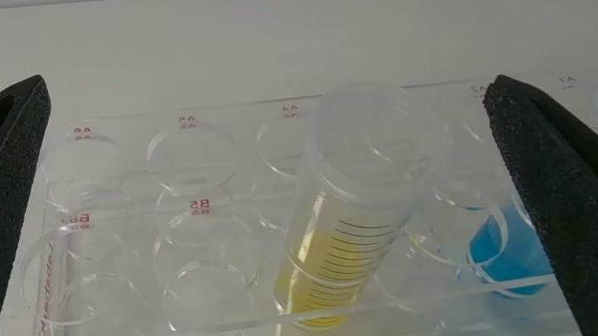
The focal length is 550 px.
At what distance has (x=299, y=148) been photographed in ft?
0.941

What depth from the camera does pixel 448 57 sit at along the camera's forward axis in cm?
34.7

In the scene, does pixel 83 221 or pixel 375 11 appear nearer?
pixel 83 221

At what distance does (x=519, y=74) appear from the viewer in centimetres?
34.1

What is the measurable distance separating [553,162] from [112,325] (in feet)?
0.578

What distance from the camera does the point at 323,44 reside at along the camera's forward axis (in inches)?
13.47

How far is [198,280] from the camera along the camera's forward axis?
23.2 centimetres

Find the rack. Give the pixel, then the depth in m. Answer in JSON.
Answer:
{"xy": [127, 320], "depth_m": 0.219}

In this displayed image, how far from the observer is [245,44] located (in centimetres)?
33.5

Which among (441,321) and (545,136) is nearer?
(545,136)

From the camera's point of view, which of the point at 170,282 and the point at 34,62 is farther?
the point at 34,62

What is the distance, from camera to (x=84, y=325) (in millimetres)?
215

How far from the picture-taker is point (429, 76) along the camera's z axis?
0.332m

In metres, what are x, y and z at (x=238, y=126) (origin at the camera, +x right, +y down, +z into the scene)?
(-0.033, -0.022, 0.292)

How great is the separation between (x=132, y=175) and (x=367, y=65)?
155mm

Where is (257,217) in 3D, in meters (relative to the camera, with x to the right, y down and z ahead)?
(-0.019, 0.022, 0.255)

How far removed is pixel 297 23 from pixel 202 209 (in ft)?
0.513

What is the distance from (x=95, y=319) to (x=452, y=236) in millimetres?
156
